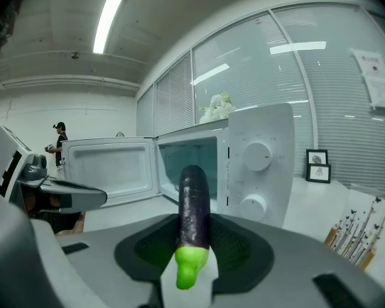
- Distance of the eggplant at x=195, y=210 from the lens, in mm? Use a full sentence.
- Relative to the camera, the eggplant at x=195, y=210 sits at a depth of 99 millimeters.
- what is distance of the knobs at x=258, y=156 to the camera
Answer in mm. Use a full sentence.
- The picture puts the knobs at x=258, y=156 at a depth of 124 millimeters.
- Does the camera see point x=129, y=158 from a shorter distance than point x=155, y=128?
- yes
- In terms of distance from the camera, does point x=239, y=115 exceed point x=167, y=223?
- yes
- Please tell me the depth of point x=184, y=247 as seen from the camera. Answer in mm. Use a full sentence.
- In this image, the depth of point x=184, y=247 is roughly 79 millimeters.
